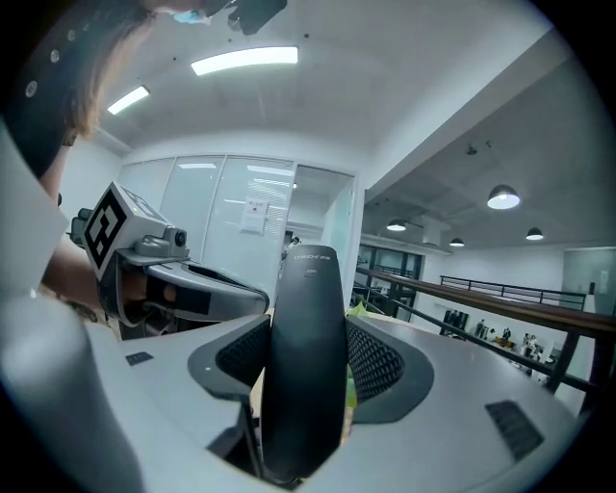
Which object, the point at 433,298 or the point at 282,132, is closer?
the point at 282,132

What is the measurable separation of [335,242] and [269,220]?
3.828 feet

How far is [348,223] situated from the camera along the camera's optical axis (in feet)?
6.358

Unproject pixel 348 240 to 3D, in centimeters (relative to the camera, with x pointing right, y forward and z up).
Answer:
(55.0, 188.5, 6.3)

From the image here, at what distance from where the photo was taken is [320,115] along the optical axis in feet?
6.131

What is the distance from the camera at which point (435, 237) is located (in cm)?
334.2

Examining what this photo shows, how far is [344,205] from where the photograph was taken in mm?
2219

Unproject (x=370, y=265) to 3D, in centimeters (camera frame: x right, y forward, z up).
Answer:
(220.4, 484.3, -71.8)

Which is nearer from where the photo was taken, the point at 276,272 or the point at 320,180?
the point at 276,272

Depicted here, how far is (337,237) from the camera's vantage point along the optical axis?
2.364 meters

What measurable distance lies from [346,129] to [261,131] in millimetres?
1348

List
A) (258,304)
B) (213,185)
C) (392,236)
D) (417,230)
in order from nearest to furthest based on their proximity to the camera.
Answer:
(258,304) < (213,185) < (417,230) < (392,236)

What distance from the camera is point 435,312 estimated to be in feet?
15.595

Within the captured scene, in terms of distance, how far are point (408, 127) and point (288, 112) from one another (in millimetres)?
1833

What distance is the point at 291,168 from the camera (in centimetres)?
189.5

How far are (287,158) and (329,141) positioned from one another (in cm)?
71.2

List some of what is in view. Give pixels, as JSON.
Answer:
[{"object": "telephone handset", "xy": [306, 366]}]

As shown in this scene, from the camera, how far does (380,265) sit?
4864 mm
